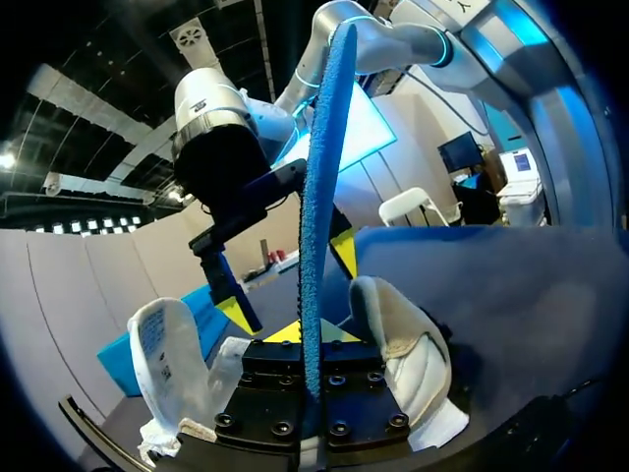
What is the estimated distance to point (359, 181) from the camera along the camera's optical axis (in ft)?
6.877

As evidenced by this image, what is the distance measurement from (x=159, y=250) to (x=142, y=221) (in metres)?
4.065

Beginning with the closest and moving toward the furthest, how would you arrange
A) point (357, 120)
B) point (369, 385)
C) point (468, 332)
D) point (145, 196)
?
1. point (369, 385)
2. point (468, 332)
3. point (357, 120)
4. point (145, 196)

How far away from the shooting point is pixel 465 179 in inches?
71.00

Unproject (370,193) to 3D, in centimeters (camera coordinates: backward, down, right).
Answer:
(-210.6, -50.2, 60.4)

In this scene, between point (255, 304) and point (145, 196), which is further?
point (145, 196)

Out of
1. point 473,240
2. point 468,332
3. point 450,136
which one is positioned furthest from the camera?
point 450,136

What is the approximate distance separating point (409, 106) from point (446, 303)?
110.37 inches

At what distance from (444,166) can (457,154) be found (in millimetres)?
295

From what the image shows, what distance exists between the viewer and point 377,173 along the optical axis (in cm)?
207.4

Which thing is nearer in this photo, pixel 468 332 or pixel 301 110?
pixel 468 332

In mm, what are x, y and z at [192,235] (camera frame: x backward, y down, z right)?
(-2420, -68, -1595)

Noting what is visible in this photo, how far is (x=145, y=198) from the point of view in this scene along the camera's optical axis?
457.9 cm

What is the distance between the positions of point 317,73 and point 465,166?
226.3 centimetres

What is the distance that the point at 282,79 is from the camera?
368.2 cm

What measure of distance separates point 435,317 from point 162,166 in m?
6.084

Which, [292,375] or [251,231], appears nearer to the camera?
[292,375]

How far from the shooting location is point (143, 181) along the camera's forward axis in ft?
13.634

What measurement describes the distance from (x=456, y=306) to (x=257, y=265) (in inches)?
90.68

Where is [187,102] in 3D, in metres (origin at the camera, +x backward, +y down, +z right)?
(-0.175, -0.166, -0.152)

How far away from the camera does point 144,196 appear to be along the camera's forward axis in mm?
4537

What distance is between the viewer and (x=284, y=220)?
2290 millimetres

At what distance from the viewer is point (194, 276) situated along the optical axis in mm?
2275
